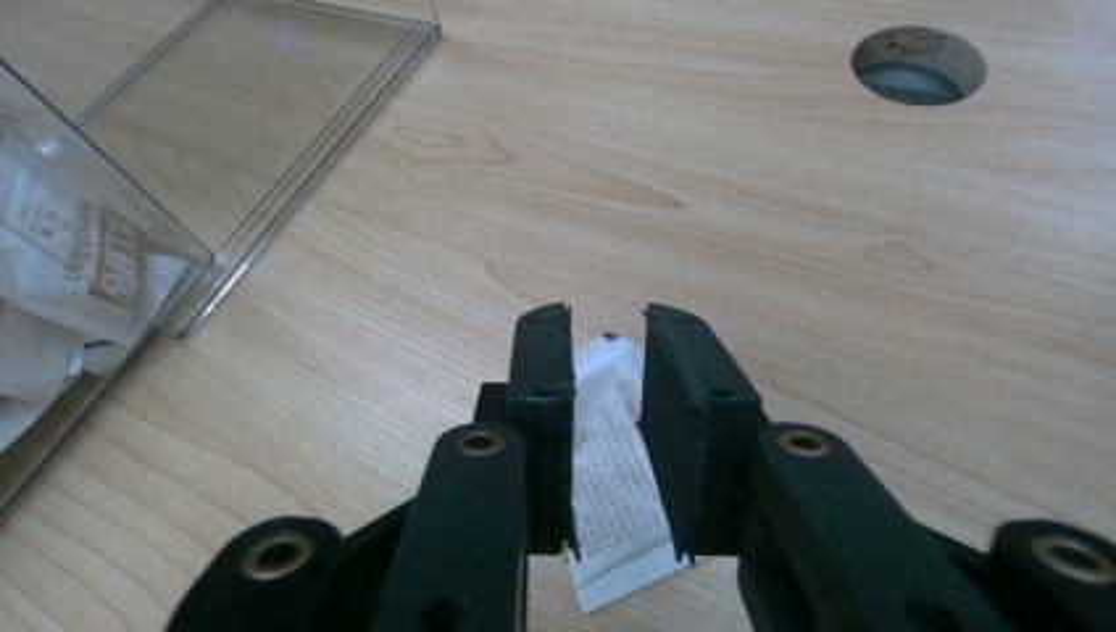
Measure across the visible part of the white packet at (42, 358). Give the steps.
Real size ≈ 2.7 cm
Opposite edges: (42, 319), (42, 404)
Size in pixels = 404 − 319 = 85 px
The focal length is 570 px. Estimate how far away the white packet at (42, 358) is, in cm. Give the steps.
Depth = focal length × real size / size in pixels = 570 × 2.7 / 85 = 18.1 cm
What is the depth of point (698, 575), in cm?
15.0
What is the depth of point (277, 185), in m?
0.240
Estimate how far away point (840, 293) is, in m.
0.185
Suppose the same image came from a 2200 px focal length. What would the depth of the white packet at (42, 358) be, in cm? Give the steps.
Depth = focal length × real size / size in pixels = 2200 × 2.7 / 85 = 69.9 cm
